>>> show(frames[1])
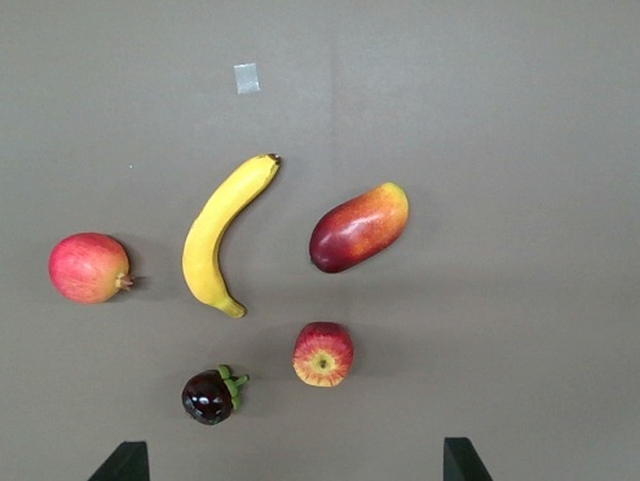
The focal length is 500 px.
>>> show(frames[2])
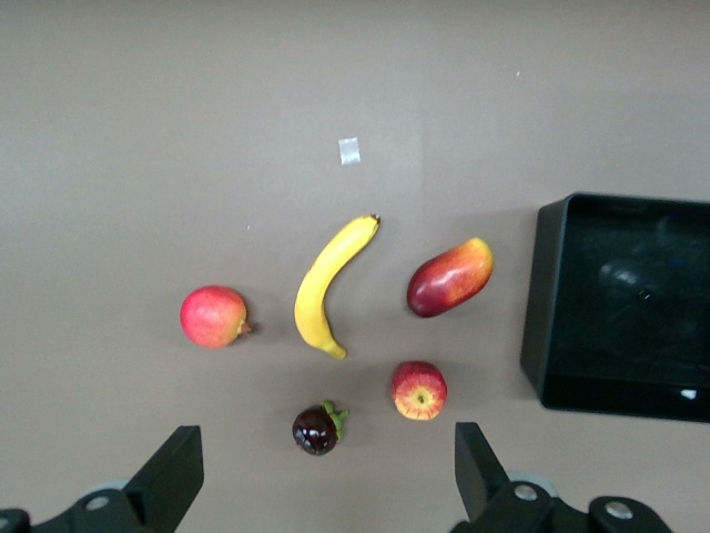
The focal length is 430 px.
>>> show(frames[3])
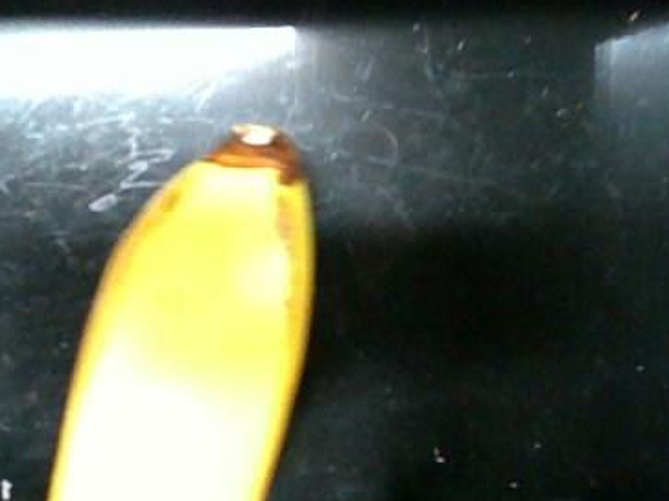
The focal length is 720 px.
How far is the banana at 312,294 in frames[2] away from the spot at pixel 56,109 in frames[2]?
40.6 cm
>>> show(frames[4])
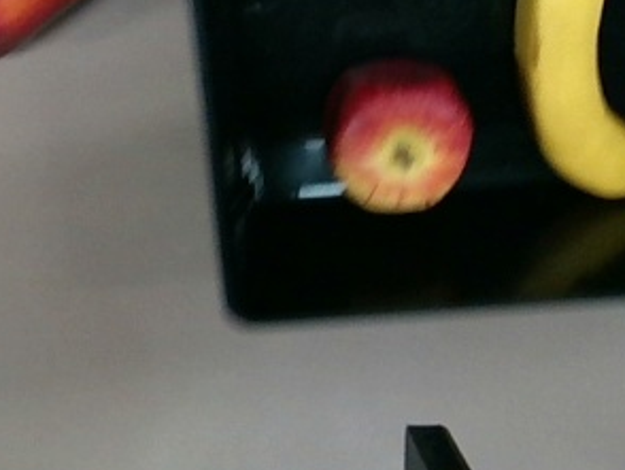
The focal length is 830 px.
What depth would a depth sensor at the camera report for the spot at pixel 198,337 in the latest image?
50.5 cm
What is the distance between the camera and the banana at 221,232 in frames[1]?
55.3 cm
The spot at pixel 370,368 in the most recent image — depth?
52.9 cm
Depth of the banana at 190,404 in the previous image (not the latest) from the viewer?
10.5 cm
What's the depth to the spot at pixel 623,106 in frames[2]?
53.1 cm
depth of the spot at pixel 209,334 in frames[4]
50.5 cm
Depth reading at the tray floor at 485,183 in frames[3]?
14.4 cm
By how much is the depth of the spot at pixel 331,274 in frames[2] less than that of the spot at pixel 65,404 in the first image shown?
8.4 cm
